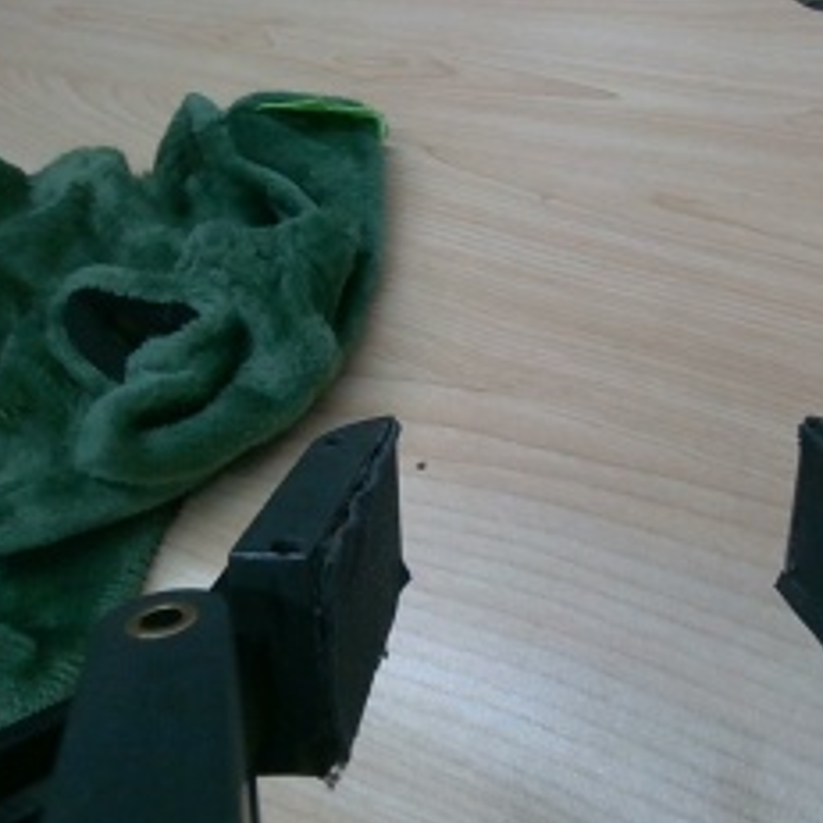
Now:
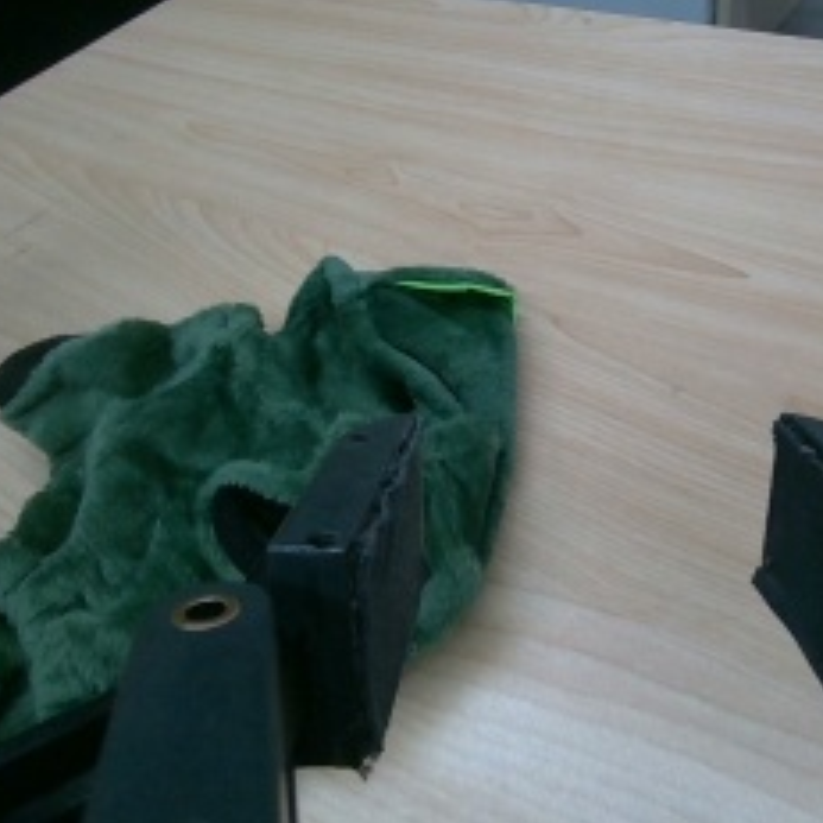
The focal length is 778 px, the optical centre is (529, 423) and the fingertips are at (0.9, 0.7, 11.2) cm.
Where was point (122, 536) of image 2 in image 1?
out of view
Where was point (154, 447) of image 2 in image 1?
[7, 269]
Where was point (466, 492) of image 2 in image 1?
[322, 274]
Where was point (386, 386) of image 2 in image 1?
[255, 210]
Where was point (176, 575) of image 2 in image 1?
[28, 376]
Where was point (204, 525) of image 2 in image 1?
[55, 327]
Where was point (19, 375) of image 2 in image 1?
out of view
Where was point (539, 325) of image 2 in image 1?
[412, 155]
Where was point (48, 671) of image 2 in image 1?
out of view
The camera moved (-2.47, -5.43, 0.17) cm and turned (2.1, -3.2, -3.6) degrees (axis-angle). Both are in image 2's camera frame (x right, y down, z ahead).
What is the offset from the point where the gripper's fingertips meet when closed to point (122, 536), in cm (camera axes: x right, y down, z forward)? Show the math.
Same point in image 1: out of view, so can't triangulate
Depth ≈ 21.9 cm
Right of the camera = (x − centre x) × depth ÷ focal length = (122 − 529) × 21.9 ÷ 778 = -11.5 cm
Down from the camera = (y − centre y) × depth ÷ focal length = (536 − 423) × 21.9 ÷ 778 = 3.2 cm
From the fingertips = (right, down, depth) − fingertips = (-11.5, 3.2, 21.9) − (0.9, 0.7, 11.2) = (-12.4, 2.5, 10.7) cm
Between the fingers? no
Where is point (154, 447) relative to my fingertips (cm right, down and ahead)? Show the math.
Same point in image 1: (7, 269)
Lens distortion: small
Corrected for the turn = (7, 269) rotated by (-2.1, 3.2, 3.6) degrees = (80, 273)
Shift in y = 273 − 447 = -174 px
Pixels from centre = 273 − 423 = -150 px
Depth = (focal length × move down − pixels from centre × move ahead) ÷ shift = (778 × (-5.43) − (-150) × 0.17) ÷ (-174) = (-4224.54 − (-25.5)) ÷ (-174) = -4199.04 ÷ (-174) = 24.1 cm
Right of the camera = (x − centre x) × depth ÷ focal length = (154 − 529) × 24.1 ÷ 778 = -11.6 cm
Down from the camera = (y − centre y) × depth ÷ focal length = (447 − 423) × 24.1 ÷ 778 = 0.7 cm
From the fingertips = (right, down, depth) − fingertips = (-11.6, 0.7, 24.1) − (0.9, 0.7, 11.2) = (-12.5, 0.0, 12.9) cm
Between the fingers? no
